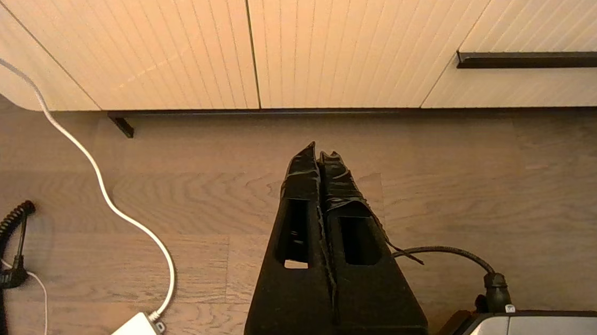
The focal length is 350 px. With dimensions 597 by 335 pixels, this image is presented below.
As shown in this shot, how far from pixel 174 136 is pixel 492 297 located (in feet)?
2.12

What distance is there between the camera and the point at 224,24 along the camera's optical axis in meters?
0.49

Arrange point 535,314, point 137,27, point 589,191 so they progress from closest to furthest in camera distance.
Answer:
point 535,314 < point 137,27 < point 589,191

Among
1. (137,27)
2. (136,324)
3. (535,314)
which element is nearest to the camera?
(535,314)

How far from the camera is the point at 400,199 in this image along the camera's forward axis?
728mm

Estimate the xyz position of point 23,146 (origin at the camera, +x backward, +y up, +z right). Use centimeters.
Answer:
(-73.7, 4.5, -60.2)

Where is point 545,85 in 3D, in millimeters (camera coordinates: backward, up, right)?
(-627, 141, 426)

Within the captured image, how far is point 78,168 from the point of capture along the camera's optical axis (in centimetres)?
72.4

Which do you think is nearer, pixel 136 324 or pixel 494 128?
pixel 136 324

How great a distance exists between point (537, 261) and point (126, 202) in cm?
82.2

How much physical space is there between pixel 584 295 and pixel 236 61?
0.76 m

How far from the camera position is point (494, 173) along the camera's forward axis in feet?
2.50

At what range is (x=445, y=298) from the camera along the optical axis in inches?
25.85

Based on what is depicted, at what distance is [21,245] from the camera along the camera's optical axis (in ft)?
2.13

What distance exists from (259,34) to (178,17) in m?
0.11

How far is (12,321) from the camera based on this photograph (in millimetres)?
613

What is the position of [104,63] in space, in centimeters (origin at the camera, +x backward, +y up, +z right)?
(-56.9, 17.2, -32.2)

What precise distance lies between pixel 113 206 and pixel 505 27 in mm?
740

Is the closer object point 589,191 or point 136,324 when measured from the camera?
point 136,324

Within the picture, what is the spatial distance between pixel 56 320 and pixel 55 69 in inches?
17.73

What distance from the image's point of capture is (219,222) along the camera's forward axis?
692 mm

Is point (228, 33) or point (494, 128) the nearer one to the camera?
point (228, 33)

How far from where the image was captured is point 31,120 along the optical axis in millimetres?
763
